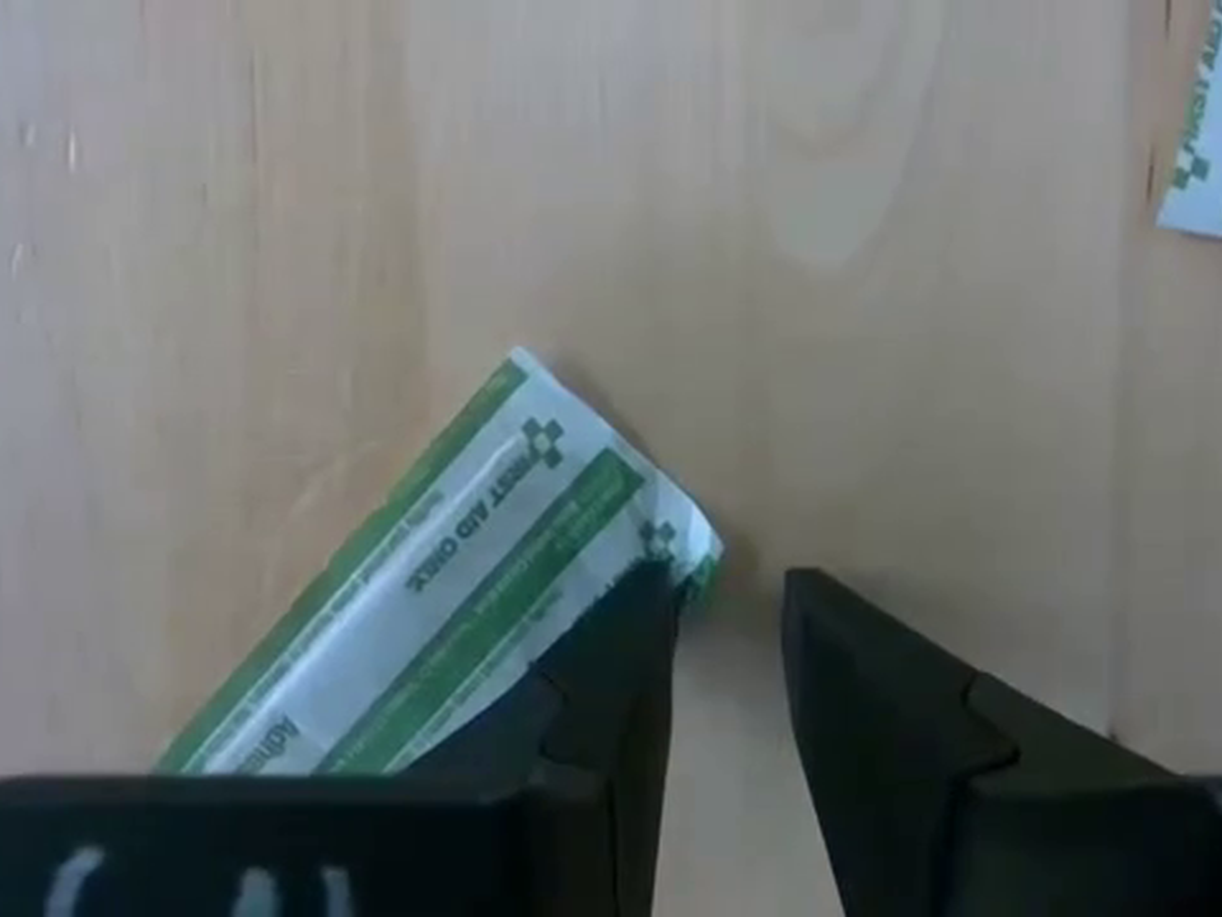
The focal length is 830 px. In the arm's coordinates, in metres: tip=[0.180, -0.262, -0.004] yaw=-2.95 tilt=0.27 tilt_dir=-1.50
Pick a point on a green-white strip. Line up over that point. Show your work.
Green-white strip: pixel (515, 584)
Going straight down, the gripper lands at: (730, 595)
Error right in the image ~ -0.030 m
Error up in the image ~ 0.001 m
Image right, in the arm's axes = (cos(yaw), sin(yaw)) = (cos(-2.95), sin(-2.95)) = (-0.982, -0.190)
Image up, in the arm's axes = (-sin(yaw), cos(yaw)) = (0.190, -0.982)
Move = error right * image right + error up * image up = -0.030 * (-0.982, -0.190) + 0.001 * (0.190, -0.982) = (0.030, 0.005) m
Target = tip + move = (0.180, -0.262) + (0.030, 0.005) = (0.210, -0.257) m
Length of the move = sqrt(0.030**2 + 0.005**2) = 0.030 m
Lined up already (within 0.02 m)? 0.030 >= 0.02, so no
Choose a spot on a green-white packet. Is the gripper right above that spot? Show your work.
Green-white packet: pixel (528, 510)
Going straight down, the gripper lands at: (730, 595)
Error right in the image ~ -0.028 m
Error up in the image ~ 0.012 m
Image right, in the arm's axes = (cos(yaw), sin(yaw)) = (cos(-2.95), sin(-2.95)) = (-0.982, -0.190)
Image up, in the arm's axes = (-sin(yaw), cos(yaw)) = (0.190, -0.982)
Move = error right * image right + error up * image up = -0.028 * (-0.982, -0.190) + 0.012 * (0.190, -0.982) = (0.030, -0.006) m
Target = tip + move = (0.180, -0.262) + (0.030, -0.006) = (0.210, -0.268) m
Length of the move = sqrt(0.030**2 + (-0.006)**2) = 0.031 m
Lined up (within 0.02 m)? 0.031 >= 0.02, so no
